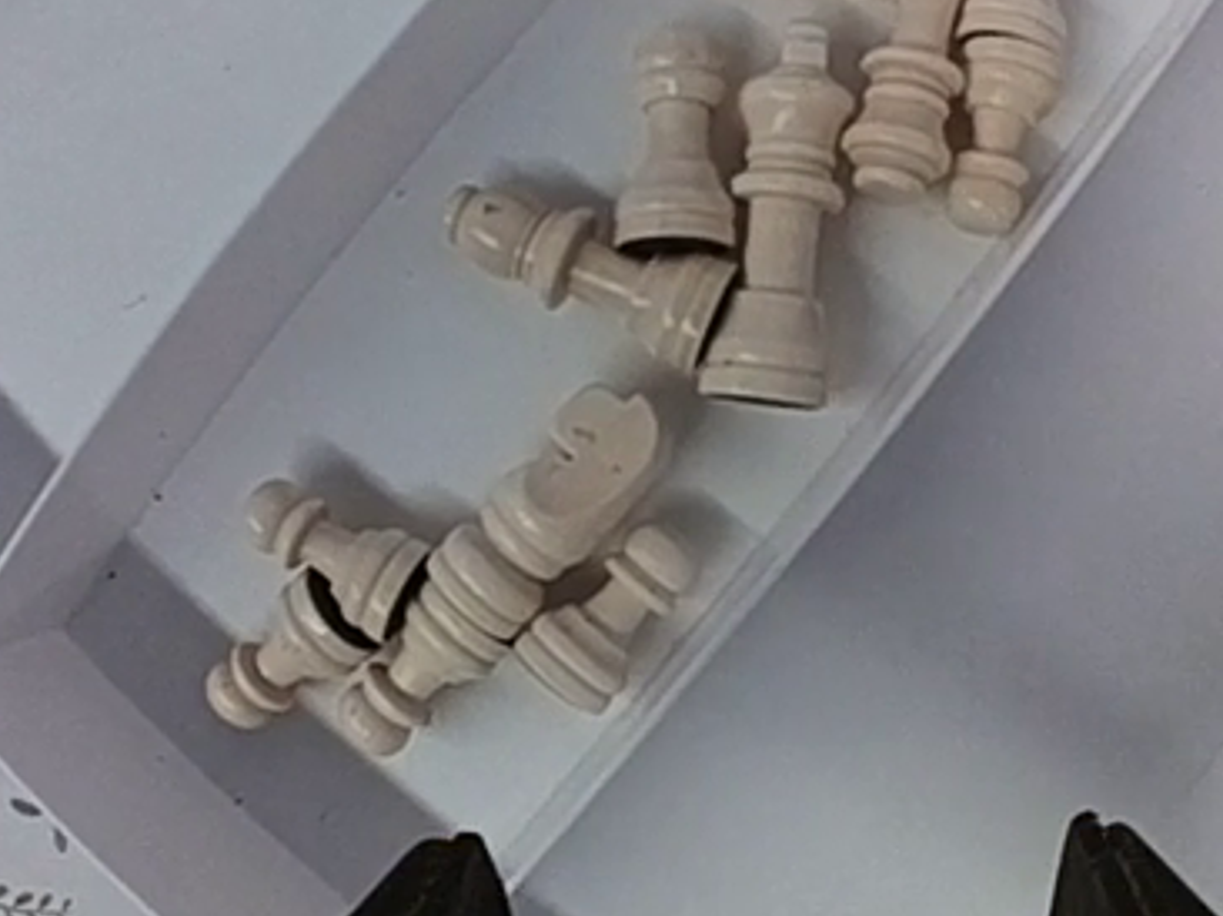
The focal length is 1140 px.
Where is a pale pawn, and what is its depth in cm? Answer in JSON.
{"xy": [1014, 31], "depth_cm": 15.8}
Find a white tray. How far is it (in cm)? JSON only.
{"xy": [65, 272], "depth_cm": 16.6}
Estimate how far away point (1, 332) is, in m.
0.165
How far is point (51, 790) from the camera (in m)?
0.125
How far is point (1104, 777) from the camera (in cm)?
15.8
